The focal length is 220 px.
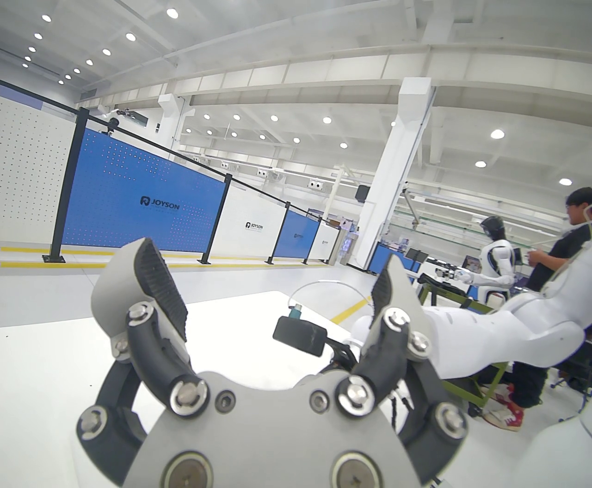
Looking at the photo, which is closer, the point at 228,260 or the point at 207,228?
the point at 207,228

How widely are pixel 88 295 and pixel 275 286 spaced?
1.939 metres

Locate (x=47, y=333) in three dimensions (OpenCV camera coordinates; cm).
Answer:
(-38.4, 14.4, 33.6)

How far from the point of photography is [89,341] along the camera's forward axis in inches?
14.05

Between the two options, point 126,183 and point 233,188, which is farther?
point 233,188

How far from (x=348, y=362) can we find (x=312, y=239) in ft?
15.713

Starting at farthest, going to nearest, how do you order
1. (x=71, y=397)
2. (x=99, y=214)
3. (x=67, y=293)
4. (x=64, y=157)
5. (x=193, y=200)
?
(x=193, y=200), (x=99, y=214), (x=64, y=157), (x=67, y=293), (x=71, y=397)

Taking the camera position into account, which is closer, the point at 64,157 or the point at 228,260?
the point at 64,157

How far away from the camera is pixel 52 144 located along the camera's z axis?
1.379 m

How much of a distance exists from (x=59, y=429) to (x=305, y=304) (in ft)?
8.252

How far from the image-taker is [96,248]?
72.46 inches

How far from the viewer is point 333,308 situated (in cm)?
282.2

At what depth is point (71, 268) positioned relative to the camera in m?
1.569

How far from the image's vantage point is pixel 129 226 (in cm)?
198.1

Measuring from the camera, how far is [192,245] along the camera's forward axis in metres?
2.602

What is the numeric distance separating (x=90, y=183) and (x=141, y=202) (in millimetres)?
412

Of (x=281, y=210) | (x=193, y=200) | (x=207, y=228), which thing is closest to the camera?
(x=193, y=200)

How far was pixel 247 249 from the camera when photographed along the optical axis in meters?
3.447

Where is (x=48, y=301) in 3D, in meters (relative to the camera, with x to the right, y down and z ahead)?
(-1.334, 0.315, 1.182)

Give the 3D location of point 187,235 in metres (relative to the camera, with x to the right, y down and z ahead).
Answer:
(-1.050, -0.121, 2.507)

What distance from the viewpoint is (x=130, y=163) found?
1818mm

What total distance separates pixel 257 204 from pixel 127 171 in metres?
1.729

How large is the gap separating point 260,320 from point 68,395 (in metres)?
0.436
